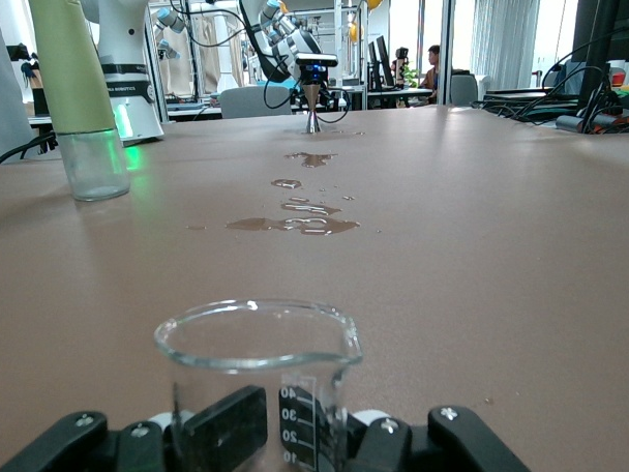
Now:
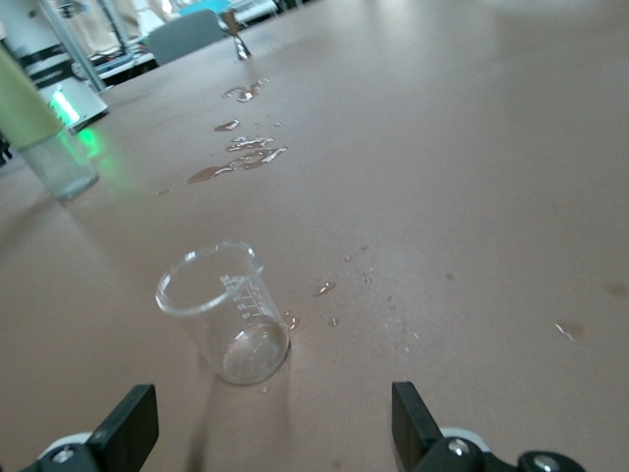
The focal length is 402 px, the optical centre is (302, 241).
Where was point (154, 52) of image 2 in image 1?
[222, 107]
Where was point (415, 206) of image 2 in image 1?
[557, 354]
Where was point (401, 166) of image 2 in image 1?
[521, 290]
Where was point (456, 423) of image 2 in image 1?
out of view
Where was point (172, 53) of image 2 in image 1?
[238, 112]
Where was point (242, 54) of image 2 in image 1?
[312, 129]
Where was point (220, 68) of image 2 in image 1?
[287, 135]
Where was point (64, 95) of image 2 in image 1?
[128, 110]
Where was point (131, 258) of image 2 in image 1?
[131, 292]
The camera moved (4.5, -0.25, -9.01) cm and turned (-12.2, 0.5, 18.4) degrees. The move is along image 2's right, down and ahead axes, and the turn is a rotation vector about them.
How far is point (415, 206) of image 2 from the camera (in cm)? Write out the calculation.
In image 1: (557, 354)
Lens distortion: small
Corrected for the turn = (557, 354) rotated by (12.2, -0.5, -18.4) degrees = (557, 184)
Shift in x = 557 - 415 = 142 px
Pixels from centre = 557 - 302 = 255 px
Depth = (focal length * move right - pixels from centre * move ahead) / shift = (402 * 4.5 - 255 * (-9.01)) / 142 = (1809 - (-2297.55)) / 142 = 4106.55 / 142 = 28.9 cm
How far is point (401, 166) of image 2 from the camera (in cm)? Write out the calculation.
In image 1: (521, 290)
Lens distortion: small
Corrected for the turn = (521, 290) rotated by (12.2, -0.5, -18.4) degrees = (510, 134)
Shift in x = 510 - 401 = 109 px
Pixels from centre = 510 - 302 = 208 px
Depth = (focal length * move right - pixels from centre * move ahead) / shift = (402 * 4.5 - 208 * (-9.01)) / 109 = (1809 - (-1874.08)) / 109 = 3683.08 / 109 = 33.8 cm
